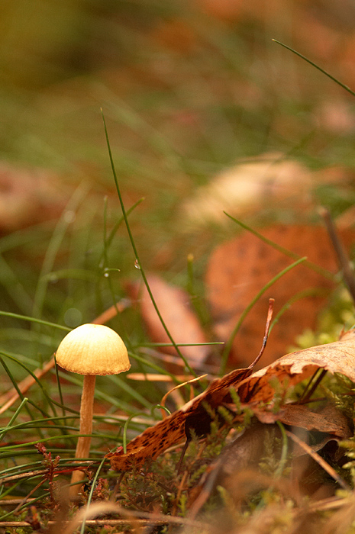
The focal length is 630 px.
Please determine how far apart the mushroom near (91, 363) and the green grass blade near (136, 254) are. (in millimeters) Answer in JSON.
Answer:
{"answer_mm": 30}
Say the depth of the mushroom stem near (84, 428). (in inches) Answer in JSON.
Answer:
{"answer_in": 6}
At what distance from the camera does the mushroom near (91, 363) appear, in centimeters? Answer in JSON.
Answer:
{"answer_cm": 14}
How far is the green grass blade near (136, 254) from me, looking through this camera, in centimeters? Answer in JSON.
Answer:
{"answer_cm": 15}
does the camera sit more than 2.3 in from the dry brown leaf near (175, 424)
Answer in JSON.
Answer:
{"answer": true}
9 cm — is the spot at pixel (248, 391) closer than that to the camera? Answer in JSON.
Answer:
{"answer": false}
